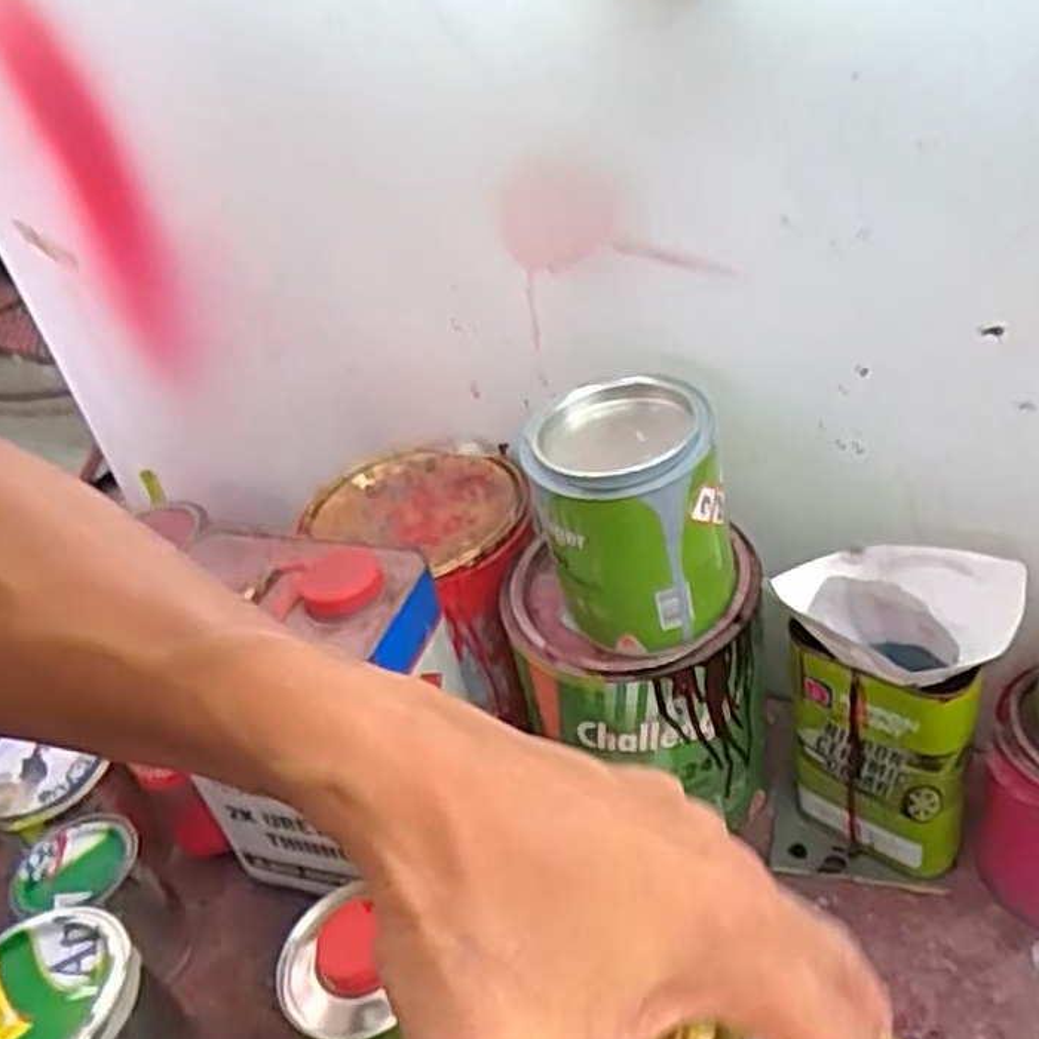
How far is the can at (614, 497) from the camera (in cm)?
59.0
